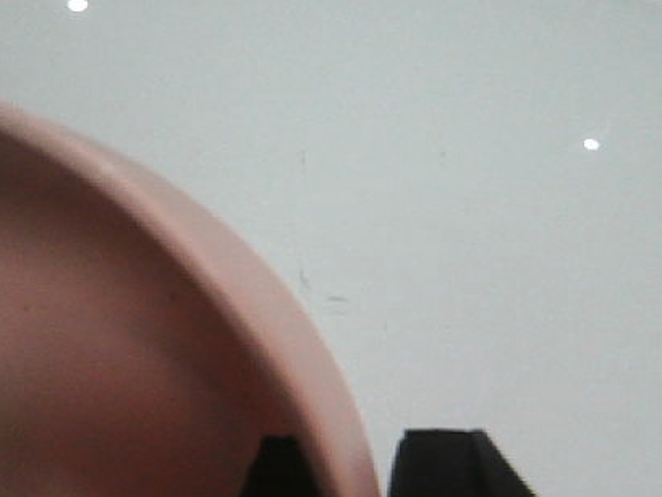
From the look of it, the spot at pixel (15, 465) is 6 inches from the camera.
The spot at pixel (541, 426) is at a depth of 15 inches.
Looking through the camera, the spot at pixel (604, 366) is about 16 inches away.
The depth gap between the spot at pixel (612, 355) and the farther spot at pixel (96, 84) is 4 inches.
